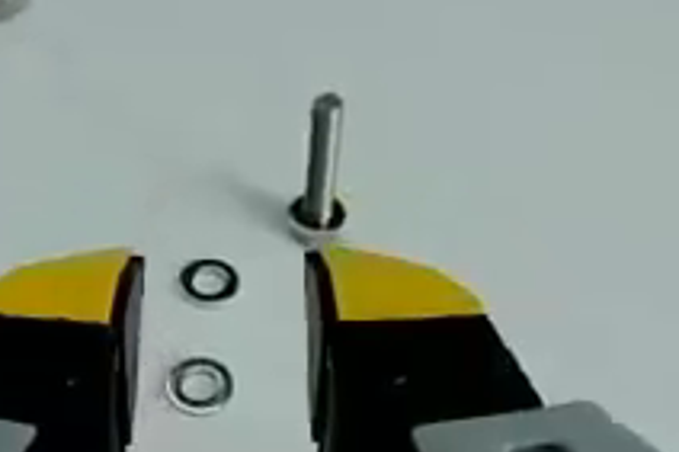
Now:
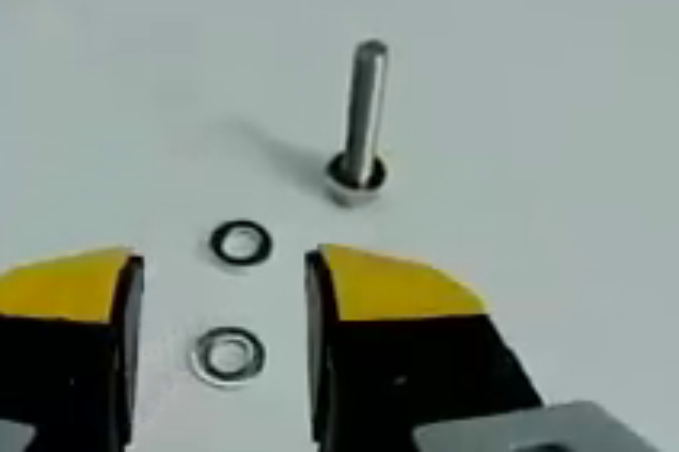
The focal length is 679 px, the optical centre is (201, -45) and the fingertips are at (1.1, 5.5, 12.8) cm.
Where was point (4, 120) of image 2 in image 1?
out of view
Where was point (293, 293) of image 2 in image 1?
[259, 326]
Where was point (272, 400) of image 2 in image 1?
[243, 424]
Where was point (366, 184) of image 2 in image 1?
[327, 224]
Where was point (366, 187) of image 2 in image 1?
[327, 227]
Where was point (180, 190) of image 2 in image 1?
[154, 227]
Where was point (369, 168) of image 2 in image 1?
[329, 209]
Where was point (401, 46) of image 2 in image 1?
[363, 89]
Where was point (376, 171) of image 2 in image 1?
[336, 212]
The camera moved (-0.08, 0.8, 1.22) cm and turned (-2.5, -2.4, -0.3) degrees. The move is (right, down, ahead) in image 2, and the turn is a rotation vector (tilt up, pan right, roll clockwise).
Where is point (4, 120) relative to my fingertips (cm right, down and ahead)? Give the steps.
Match in image 1: out of view, so can't triangulate
Depth ~ 24.9 cm
Right of the camera ~ -7.6 cm
Down from the camera ~ 6.4 cm
Offset = (right, down, depth) - fingertips = (-7.6, 6.4, 24.9) - (1.1, 5.5, 12.8) = (-8.7, 0.9, 12.1) cm
Between the fingers? no
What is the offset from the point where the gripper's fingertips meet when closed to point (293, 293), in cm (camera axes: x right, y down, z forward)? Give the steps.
Match in image 1: (259, 326)
Lens distortion: too large to triangulate
Depth ~ 18.0 cm
Right of the camera ~ 2.7 cm
Down from the camera ~ 9.9 cm
Offset = (right, down, depth) - fingertips = (2.7, 9.9, 18.0) - (1.1, 5.5, 12.8) = (1.6, 4.4, 5.2) cm
Between the fingers? no
